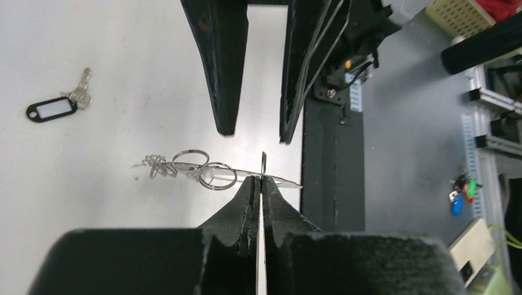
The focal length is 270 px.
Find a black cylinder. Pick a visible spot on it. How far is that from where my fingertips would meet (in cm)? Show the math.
Where the fingertips would meet: pixel (261, 182), depth ≈ 14.9 cm
Black cylinder: pixel (499, 39), depth ≈ 56.9 cm
Ahead = object depth − fingertip depth = 56.9 − 14.9 = 42.0 cm
Right of the fingertips ≈ 50.8 cm
Down from the fingertips ≈ -25.6 cm
Total distance = √(ahead² + right² + down²) = √(42.0² + 50.8² + (-25.6)²) = 70.7 cm
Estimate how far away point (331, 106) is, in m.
0.477
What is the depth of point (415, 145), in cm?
56.0
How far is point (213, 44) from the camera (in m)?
0.112
